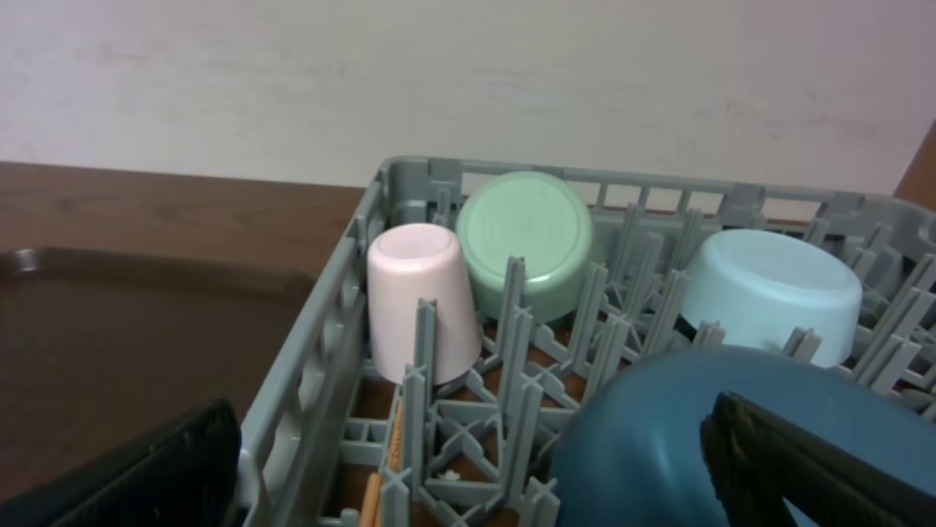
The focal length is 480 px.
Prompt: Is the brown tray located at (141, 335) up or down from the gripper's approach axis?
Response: down

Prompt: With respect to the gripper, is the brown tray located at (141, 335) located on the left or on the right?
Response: left

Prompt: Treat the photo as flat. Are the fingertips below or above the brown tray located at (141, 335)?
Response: below

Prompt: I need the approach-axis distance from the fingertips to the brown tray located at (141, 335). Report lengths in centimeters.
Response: about 21.8 cm

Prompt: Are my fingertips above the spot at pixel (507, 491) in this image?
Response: yes

